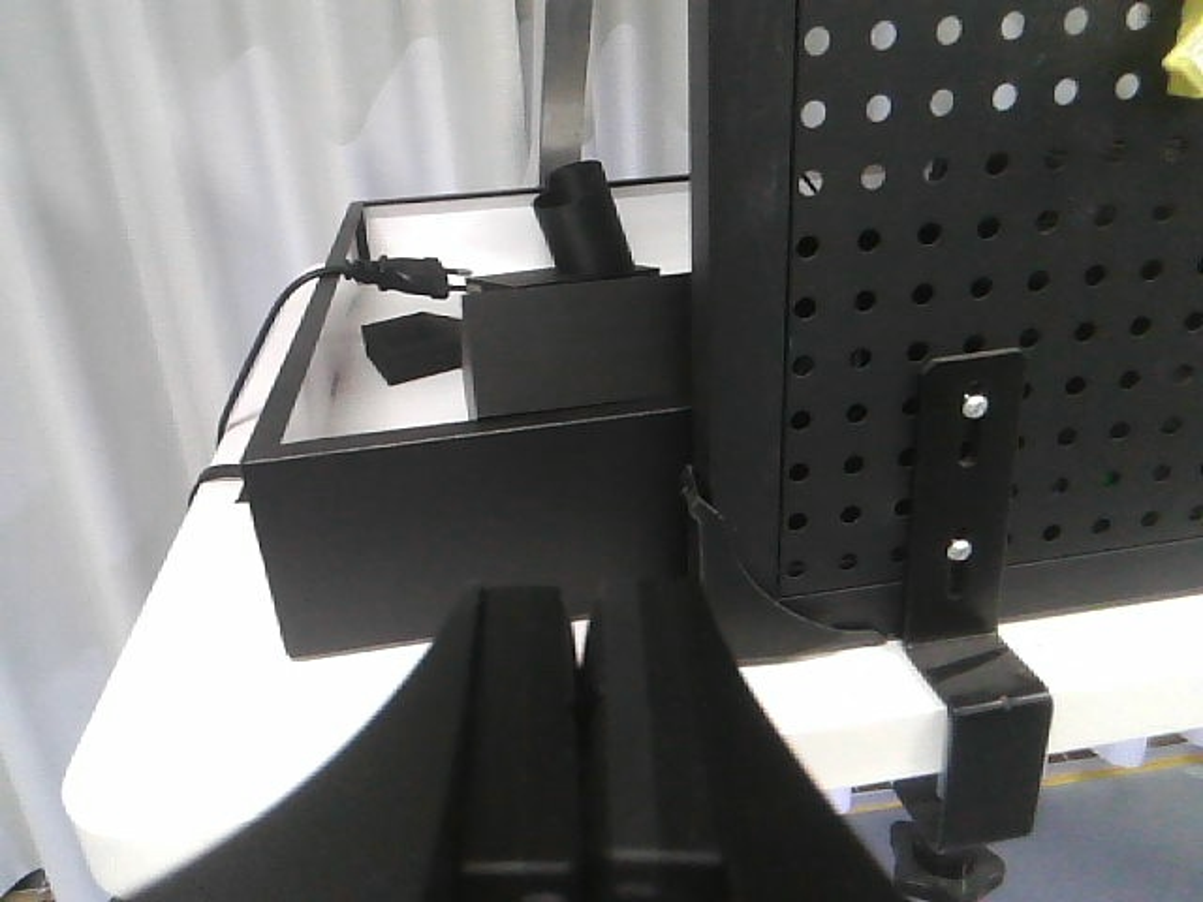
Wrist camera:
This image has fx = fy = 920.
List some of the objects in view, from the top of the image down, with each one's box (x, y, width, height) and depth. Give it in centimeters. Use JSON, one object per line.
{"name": "white curtain", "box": [0, 0, 688, 902], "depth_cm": 88.9}
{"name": "black pegboard", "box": [705, 0, 498, 622], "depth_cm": 23.0}
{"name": "black plastic part", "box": [688, 0, 109, 598], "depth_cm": 21.2}
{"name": "black plastic part", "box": [344, 256, 107, 43], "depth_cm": 47.0}
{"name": "black plastic part", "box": [462, 276, 228, 143], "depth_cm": 28.4}
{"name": "black plastic part", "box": [361, 312, 101, 73], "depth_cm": 47.1}
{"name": "black metal bracket", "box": [895, 350, 158, 552], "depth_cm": 25.7}
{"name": "black plastic part", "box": [904, 350, 120, 293], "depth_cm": 25.2}
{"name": "black plastic part", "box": [586, 581, 312, 321], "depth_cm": 7.1}
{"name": "black plastic part", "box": [455, 588, 126, 314], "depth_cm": 6.9}
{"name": "black plastic part", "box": [895, 635, 158, 216], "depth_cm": 25.7}

